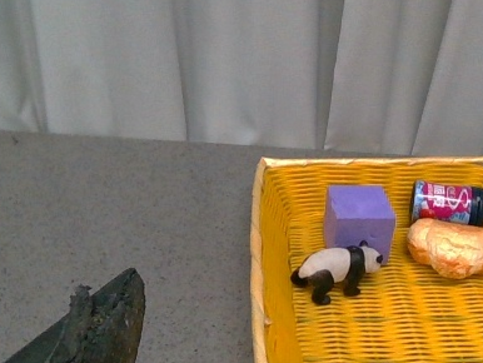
(1) For alignment with the yellow basket seen at (262, 301), what lateral step should the arm take?
Solution: 3.9 centimetres to the left.
(2) Would a 13 centimetres advance of the TCP along its approach vector fall short of the yellow basket seen at (262, 301)? (yes/no)
Solution: Yes.
